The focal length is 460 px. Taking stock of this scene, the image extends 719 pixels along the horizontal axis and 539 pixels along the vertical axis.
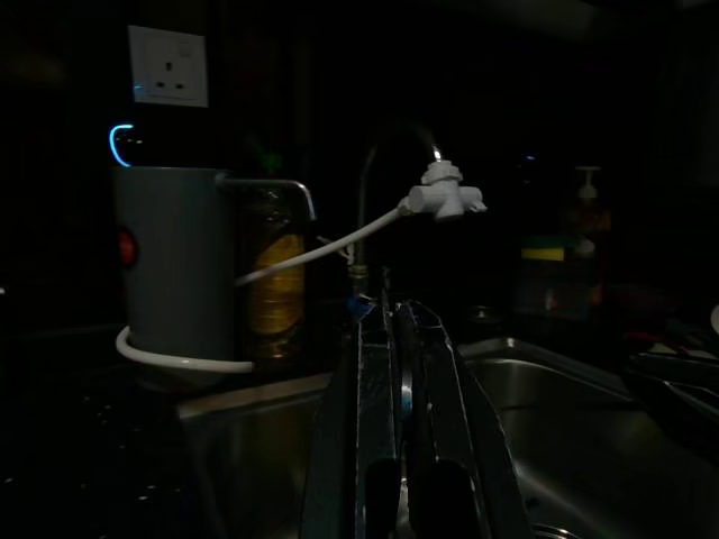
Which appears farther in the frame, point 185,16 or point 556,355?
point 556,355

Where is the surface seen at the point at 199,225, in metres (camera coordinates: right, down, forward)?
(-0.164, -0.041, 0.460)

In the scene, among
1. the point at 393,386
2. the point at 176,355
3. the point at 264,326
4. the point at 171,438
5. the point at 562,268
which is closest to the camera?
the point at 393,386

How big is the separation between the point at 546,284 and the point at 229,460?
0.581 meters

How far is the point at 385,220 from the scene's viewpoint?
50.6 centimetres

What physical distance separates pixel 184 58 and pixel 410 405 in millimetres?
572

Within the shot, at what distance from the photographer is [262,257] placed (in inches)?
22.46

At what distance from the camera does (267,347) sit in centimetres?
56.8

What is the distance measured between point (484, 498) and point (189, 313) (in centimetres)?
44.9

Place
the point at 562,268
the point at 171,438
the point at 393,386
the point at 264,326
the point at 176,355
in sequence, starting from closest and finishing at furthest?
the point at 393,386
the point at 171,438
the point at 176,355
the point at 264,326
the point at 562,268

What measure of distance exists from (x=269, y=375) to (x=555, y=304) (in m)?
0.513

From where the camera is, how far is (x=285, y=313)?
0.585 metres

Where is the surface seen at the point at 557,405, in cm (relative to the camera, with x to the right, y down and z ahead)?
(26.5, 19.0, 61.6)

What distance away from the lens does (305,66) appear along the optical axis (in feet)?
1.977

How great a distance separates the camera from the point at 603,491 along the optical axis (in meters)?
0.559

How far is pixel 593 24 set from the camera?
0.861 m

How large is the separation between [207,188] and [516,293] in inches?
21.92

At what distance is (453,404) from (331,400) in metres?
0.019

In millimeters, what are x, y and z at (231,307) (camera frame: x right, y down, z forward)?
(-146, 46, 514)

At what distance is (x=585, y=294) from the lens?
30.49 inches

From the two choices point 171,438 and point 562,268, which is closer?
point 171,438

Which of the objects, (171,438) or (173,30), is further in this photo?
(173,30)

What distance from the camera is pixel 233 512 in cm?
44.9
